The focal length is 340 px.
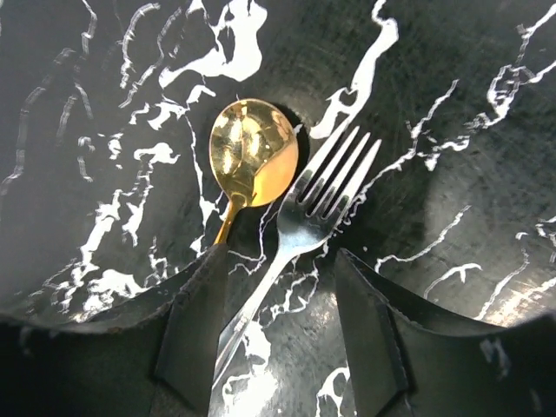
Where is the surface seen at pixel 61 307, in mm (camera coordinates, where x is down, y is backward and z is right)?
(57, -202, -132)

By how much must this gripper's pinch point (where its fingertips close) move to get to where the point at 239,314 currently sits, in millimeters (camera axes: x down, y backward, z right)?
(33, -23, -20)

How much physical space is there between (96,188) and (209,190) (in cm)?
6.4

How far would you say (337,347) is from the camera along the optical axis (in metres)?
0.163

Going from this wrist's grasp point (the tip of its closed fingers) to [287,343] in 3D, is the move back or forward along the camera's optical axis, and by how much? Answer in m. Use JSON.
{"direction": "forward", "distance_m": 0.020}

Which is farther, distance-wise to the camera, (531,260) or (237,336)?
(237,336)

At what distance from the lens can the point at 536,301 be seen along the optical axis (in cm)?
13.7

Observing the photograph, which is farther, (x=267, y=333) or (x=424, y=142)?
(x=267, y=333)

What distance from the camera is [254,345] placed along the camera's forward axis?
174 mm

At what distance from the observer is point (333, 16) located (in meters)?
0.132

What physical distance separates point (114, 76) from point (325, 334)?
159mm

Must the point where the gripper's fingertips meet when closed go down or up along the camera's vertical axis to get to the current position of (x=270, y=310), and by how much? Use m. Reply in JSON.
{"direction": "down", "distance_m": 0.029}

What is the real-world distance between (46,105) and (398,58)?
0.171 metres

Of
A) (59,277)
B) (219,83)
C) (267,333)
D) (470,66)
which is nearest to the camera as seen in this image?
(470,66)

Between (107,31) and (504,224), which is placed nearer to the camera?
(504,224)

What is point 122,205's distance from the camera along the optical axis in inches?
6.89

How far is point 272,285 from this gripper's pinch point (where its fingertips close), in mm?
22

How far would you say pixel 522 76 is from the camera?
121 mm

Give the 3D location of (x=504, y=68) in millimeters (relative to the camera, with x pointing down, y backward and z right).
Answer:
(-52, -122, 81)

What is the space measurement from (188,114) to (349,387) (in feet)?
0.499

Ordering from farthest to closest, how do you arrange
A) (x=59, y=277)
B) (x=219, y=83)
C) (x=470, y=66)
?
(x=59, y=277) → (x=219, y=83) → (x=470, y=66)

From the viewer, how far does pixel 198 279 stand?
10.6 centimetres

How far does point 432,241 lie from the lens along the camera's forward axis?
5.57 inches

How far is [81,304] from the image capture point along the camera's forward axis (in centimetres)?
19.7

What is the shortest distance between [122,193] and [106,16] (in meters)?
0.083

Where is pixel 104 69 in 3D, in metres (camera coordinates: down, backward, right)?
(-0.068, -0.160, -0.084)

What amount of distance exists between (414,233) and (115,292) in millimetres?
160
